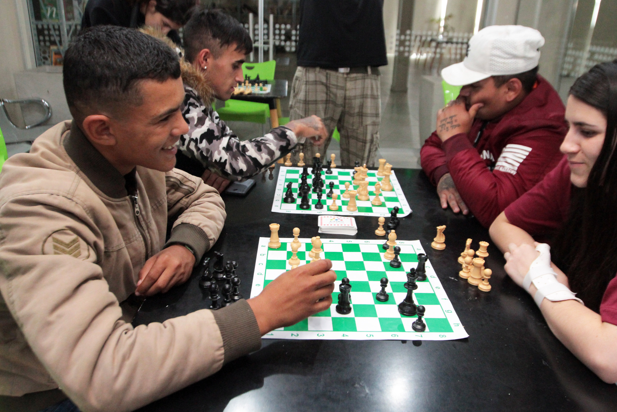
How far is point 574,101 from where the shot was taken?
4.11 ft

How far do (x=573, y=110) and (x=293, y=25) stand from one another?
14.6 ft

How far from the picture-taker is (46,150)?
1.03m

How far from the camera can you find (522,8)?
15.0 feet

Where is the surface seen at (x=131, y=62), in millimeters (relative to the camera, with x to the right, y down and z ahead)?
(-443, -360, 1056)

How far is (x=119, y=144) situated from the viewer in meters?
1.13

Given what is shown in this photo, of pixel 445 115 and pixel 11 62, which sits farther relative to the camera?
pixel 11 62

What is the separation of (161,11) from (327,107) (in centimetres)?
124

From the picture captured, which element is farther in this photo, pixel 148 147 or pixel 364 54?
pixel 364 54

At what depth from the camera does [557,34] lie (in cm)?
398

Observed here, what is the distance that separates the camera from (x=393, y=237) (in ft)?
4.51

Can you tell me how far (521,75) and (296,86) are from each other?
5.33 feet

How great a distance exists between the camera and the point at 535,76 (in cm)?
190

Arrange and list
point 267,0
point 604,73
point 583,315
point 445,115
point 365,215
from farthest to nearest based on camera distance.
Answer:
point 267,0 → point 445,115 → point 365,215 → point 604,73 → point 583,315

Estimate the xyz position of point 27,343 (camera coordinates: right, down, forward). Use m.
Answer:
(-0.63, 0.31, 0.96)

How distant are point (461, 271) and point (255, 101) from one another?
3.60m

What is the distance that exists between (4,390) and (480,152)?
6.67ft

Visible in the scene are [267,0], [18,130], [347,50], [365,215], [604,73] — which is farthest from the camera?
[267,0]

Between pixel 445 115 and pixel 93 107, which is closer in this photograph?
pixel 93 107

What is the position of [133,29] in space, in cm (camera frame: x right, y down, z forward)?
(-49, -50, 118)

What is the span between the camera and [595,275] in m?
1.21

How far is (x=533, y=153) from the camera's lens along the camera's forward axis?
1704 mm

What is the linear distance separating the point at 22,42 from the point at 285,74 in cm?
299
